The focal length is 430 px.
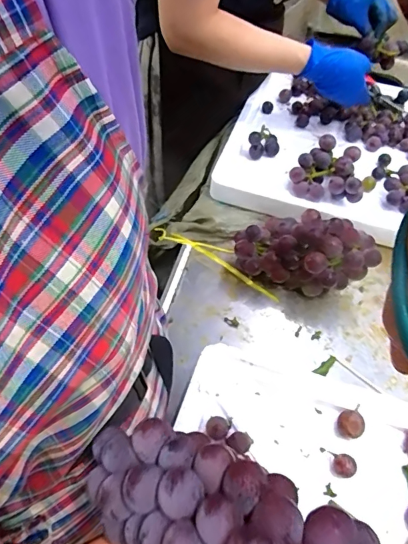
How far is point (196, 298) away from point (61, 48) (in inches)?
16.21

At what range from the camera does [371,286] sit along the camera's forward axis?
0.61m

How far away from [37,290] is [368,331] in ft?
1.56

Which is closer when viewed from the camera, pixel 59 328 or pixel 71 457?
pixel 59 328

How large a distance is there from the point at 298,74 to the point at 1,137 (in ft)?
2.03

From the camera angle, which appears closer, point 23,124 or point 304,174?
point 23,124

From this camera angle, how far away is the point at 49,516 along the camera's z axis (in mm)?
318

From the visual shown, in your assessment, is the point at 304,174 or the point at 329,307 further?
the point at 304,174

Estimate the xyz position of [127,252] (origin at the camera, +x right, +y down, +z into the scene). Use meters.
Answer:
(-0.045, -0.011, 0.249)

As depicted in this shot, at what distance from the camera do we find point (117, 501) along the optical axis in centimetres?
24.3

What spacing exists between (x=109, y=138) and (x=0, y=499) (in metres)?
0.22

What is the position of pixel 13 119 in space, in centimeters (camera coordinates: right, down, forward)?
(-8.4, -6.8, 18.9)

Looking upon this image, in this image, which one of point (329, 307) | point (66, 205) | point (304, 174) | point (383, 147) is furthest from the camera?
point (383, 147)

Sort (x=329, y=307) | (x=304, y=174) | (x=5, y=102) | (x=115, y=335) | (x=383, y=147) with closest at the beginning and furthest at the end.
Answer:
1. (x=5, y=102)
2. (x=115, y=335)
3. (x=329, y=307)
4. (x=304, y=174)
5. (x=383, y=147)

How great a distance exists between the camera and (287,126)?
0.84 metres

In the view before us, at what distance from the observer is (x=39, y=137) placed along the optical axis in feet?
0.65

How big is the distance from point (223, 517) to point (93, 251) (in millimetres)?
148

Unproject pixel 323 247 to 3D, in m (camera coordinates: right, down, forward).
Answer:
(0.154, -0.031, 0.551)

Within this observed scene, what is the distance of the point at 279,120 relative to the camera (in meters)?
0.85

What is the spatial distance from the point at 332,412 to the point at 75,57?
420mm

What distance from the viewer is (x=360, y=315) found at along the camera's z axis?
0.58 meters

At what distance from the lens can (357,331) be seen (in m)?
0.56

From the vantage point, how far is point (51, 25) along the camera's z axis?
0.624ft
